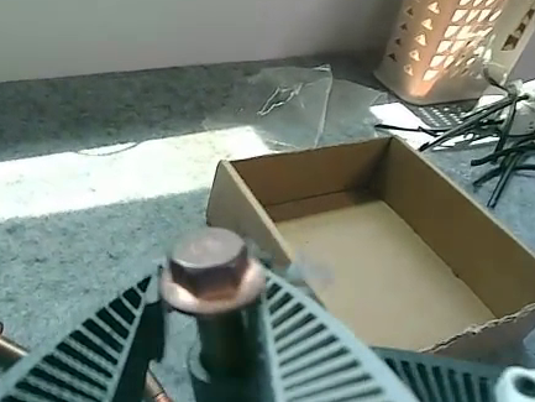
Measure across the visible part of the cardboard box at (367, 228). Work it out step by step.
Physical span ≈ 18.0 cm
Edge pixels: (270, 156), (515, 340)
Apparent span = √((515 - 270)² + (340 - 156)²) = 306 px
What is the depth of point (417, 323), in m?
0.34
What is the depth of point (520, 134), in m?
0.54
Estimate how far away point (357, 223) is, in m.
0.40
